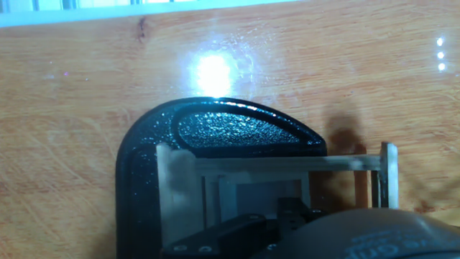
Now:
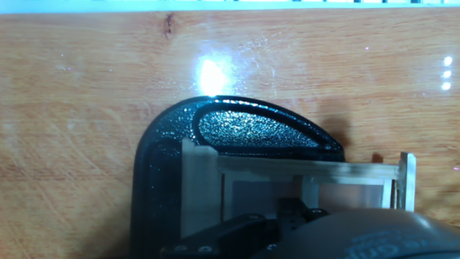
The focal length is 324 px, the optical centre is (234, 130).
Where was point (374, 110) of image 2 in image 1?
[357, 101]
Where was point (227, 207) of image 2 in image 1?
[211, 209]
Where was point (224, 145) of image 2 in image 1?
[205, 147]
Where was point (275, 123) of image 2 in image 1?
[255, 121]
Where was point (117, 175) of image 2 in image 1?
[101, 184]
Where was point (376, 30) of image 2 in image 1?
[354, 19]
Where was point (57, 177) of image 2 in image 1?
[41, 189]
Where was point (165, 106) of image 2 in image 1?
[144, 111]
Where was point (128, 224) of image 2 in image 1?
[115, 231]
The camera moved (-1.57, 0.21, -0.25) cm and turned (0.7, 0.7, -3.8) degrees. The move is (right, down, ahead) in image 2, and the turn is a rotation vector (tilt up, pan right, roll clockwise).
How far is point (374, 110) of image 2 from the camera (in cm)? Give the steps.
In image 1: (357, 101)
Lens distortion: small
Corrected for the turn = (357, 101) rotated by (-0.7, -0.7, 3.8) degrees = (354, 113)
Shift in x = 354 - 374 = -20 px
Pixels from centre = 354 - 234 = 120 px
Depth = (focal length × move right - pixels from centre × move ahead) / shift = (324 × (-1.57) - 120 × (-0.25)) / (-20) = (-508.68 - (-30)) / (-20) = -478.68 / (-20) = 23.9 cm
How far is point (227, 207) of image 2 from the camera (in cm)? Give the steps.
In image 1: (211, 209)
Lens distortion: small
Corrected for the turn = (211, 209) rotated by (-0.7, -0.7, 3.8) degrees = (202, 211)
Shift in x = 202 - 227 = -25 px
Pixels from centre = 202 - 234 = -32 px
Depth = (focal length × move right - pixels from centre × move ahead) / shift = (324 × (-1.57) - (-32) × (-0.25)) / (-25) = (-508.68 - 8) / (-25) = -516.68 / (-25) = 20.7 cm
